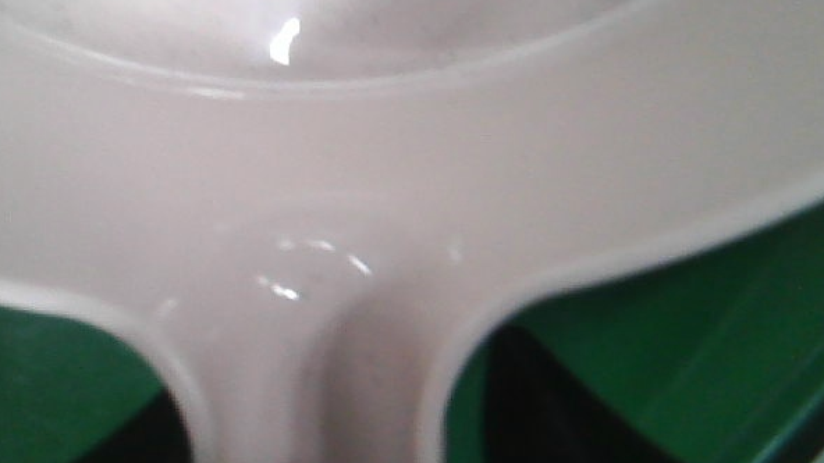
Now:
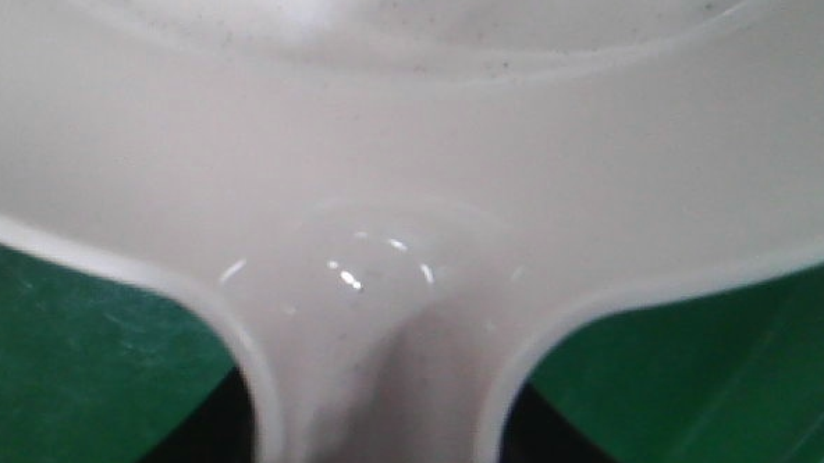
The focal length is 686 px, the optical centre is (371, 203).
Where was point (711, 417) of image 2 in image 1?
[723, 330]
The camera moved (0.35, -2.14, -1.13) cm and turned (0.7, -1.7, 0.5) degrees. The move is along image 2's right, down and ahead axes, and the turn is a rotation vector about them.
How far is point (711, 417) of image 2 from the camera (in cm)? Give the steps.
Same point in image 1: (723, 330)
Lens distortion: small
Corrected for the turn = (723, 330) rotated by (-0.7, 1.7, -0.5) degrees = (751, 338)
Shift in y = 338 - 417 = -79 px
Pixels from centre = 338 - 203 = 135 px
Depth = (focal length * move down - pixels from centre * move ahead) / shift = (686 * (-2.14) - 135 * (-1.13)) / (-79) = (-1468.04 - (-152.55)) / (-79) = -1315.49 / (-79) = 16.7 cm
